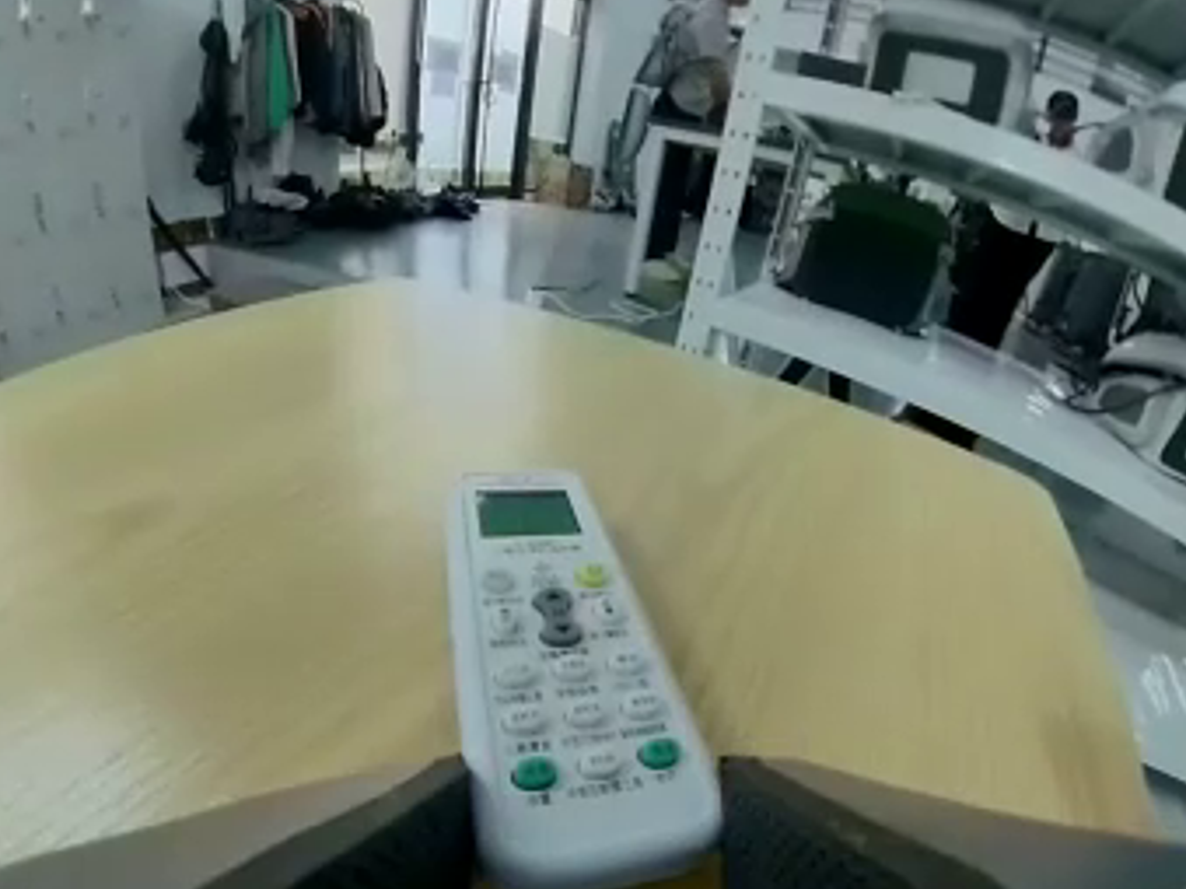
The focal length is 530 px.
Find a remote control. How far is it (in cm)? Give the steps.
Location: (565, 656)
Edges: (459, 697), (671, 669)
Apparent size = √((671 - 459)² + (697 - 669)²) = 214 px
Real size ≈ 4.3 cm
Distance from the camera = focal length · real size / apparent size = 530 · 4.3 / 214 = 10.6 cm
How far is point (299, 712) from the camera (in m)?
0.119
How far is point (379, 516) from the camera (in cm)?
18.6
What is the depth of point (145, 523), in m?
0.162
